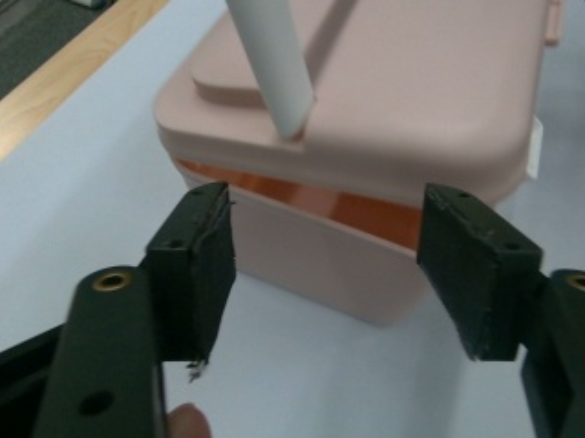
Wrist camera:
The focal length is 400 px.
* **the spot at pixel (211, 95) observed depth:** 16.6 cm.
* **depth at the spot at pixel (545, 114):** 38.0 cm.
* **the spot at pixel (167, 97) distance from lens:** 17.7 cm.
